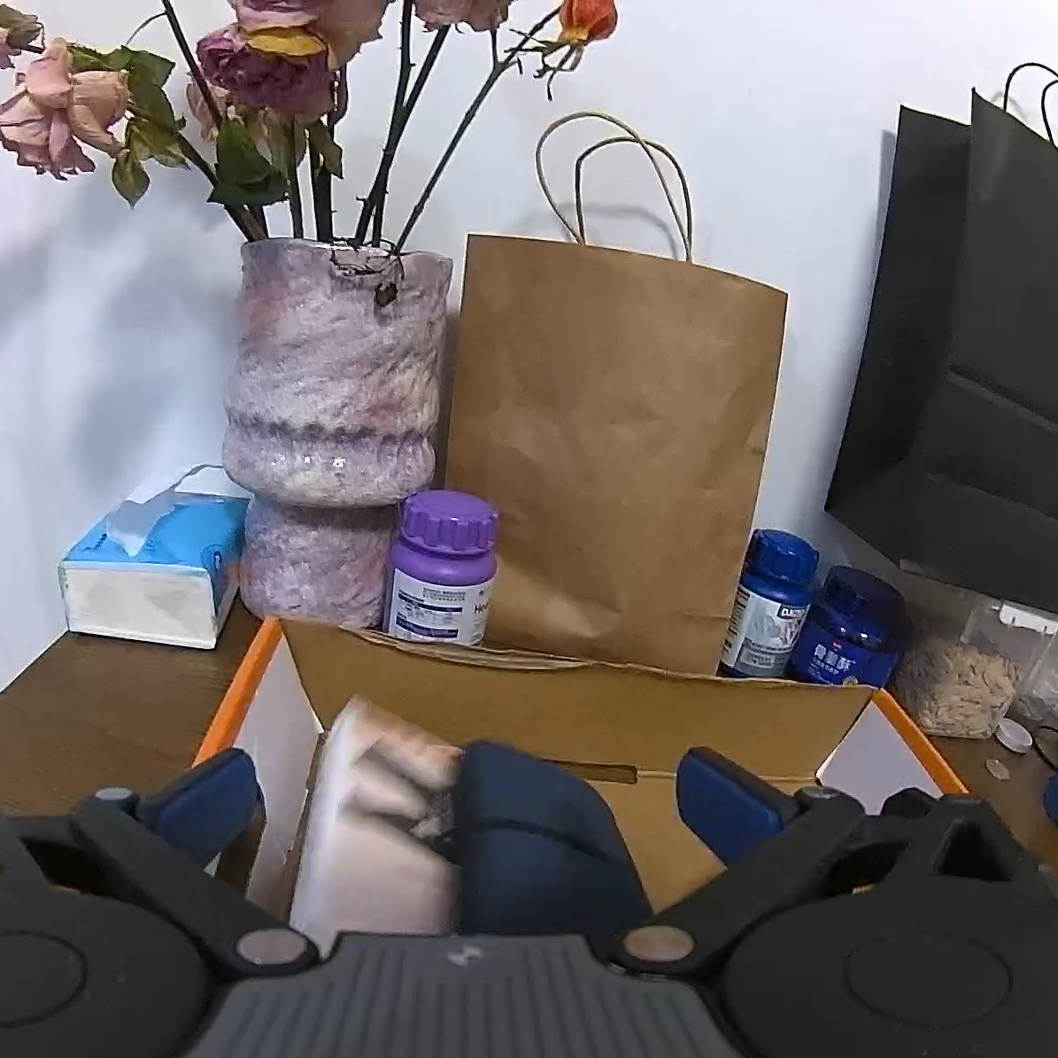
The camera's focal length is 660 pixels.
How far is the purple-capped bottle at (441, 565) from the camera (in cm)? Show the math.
Physical span ≈ 6.0 cm
Endpoints: (390, 561), (495, 571)
Span in pixels = √((495 - 390)² + (571 - 561)²) = 105 px
Depth = focal length × physical span / span in pixels = 660 × 6.0 / 105 = 37.7 cm
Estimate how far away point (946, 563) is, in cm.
33.6
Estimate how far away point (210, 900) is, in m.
0.07
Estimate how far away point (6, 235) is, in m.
0.41
